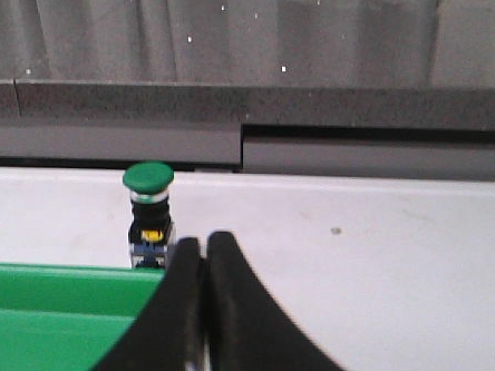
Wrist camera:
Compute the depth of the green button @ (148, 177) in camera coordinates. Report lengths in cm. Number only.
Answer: 40
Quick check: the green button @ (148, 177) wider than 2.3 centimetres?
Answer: yes
